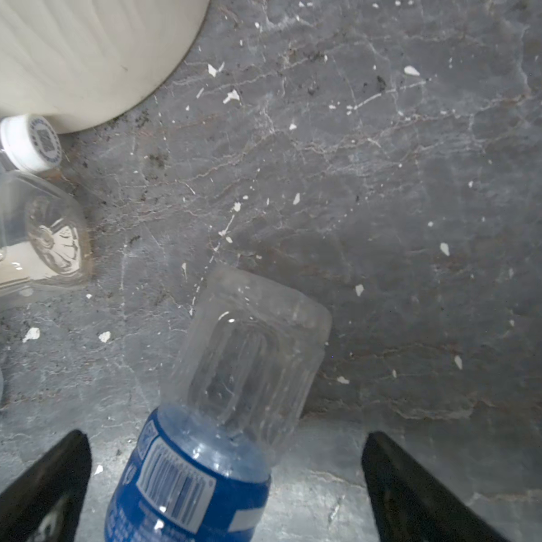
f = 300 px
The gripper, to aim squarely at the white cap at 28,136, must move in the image up.
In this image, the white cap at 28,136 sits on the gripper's left.
